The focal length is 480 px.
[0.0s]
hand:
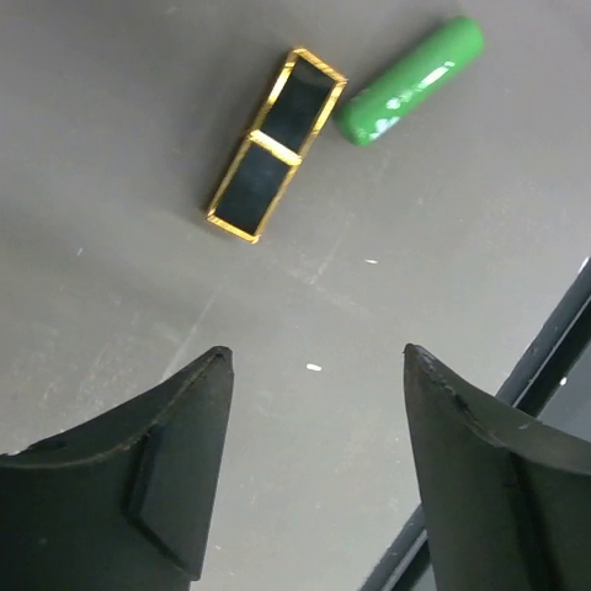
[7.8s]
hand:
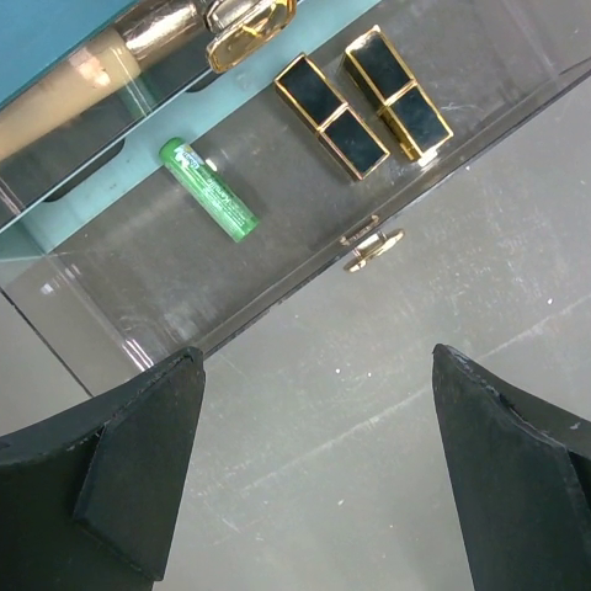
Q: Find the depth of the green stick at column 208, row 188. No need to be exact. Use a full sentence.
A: The camera depth at the green stick at column 208, row 188 is 275 mm.
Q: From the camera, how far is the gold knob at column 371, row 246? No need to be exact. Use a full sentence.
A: The gold knob at column 371, row 246 lies at roughly 261 mm from the camera.
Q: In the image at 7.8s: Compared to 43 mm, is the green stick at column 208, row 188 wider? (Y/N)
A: N
